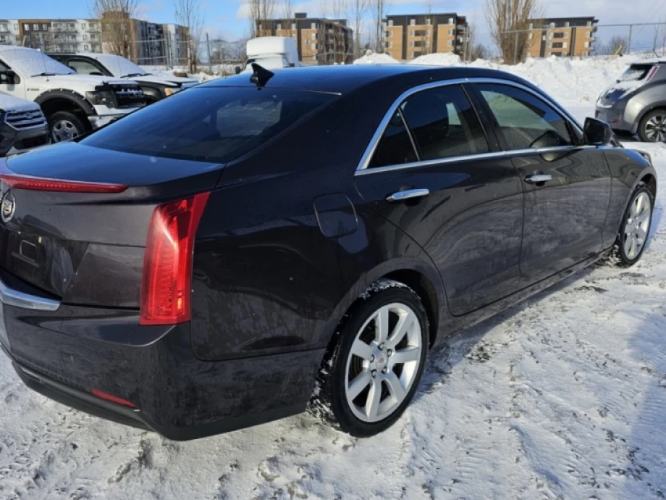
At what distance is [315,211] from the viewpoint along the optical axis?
249cm

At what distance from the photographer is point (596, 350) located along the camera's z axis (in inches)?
146

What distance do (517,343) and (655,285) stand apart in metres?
1.62

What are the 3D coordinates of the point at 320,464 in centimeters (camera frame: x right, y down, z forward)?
(-5, 91, 268)

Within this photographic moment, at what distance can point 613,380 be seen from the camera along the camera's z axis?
336 centimetres

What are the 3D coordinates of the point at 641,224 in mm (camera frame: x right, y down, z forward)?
(2526, -210, 5238)

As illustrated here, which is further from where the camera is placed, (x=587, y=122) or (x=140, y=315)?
(x=587, y=122)

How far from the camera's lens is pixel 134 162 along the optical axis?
2548 millimetres

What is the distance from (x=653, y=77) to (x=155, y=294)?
12695mm

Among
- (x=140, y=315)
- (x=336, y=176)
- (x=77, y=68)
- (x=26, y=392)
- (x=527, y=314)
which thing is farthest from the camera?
(x=77, y=68)

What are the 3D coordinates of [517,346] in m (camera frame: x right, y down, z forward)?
(1.09, 0.57, 3.78)

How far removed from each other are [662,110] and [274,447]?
12.1 meters

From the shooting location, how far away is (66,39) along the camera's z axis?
43206mm

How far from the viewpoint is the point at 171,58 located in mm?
33452

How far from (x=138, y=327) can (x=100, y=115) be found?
1003cm

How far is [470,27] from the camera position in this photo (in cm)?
3296

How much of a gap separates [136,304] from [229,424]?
59cm

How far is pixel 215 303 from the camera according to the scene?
7.22 ft

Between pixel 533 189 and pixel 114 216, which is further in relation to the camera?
pixel 533 189

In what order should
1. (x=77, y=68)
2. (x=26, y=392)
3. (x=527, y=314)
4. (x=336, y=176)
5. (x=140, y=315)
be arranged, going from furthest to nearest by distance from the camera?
(x=77, y=68) > (x=527, y=314) > (x=26, y=392) > (x=336, y=176) > (x=140, y=315)

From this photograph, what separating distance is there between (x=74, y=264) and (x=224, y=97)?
4.48ft

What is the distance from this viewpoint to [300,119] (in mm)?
2755

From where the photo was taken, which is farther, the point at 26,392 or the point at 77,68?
the point at 77,68
